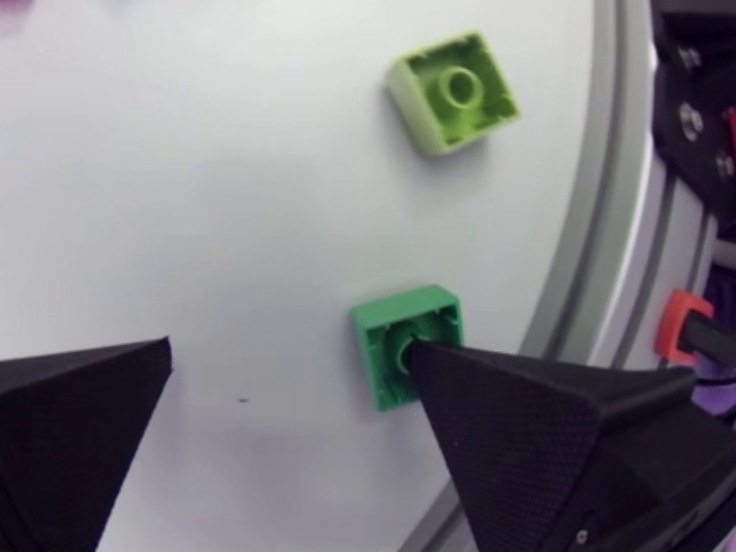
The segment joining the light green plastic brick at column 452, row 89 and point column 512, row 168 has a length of 4 centimeters.
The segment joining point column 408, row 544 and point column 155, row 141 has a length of 21 centimeters.
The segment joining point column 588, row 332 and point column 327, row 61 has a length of 13 centimeters.
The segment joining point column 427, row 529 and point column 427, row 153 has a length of 17 centimeters.
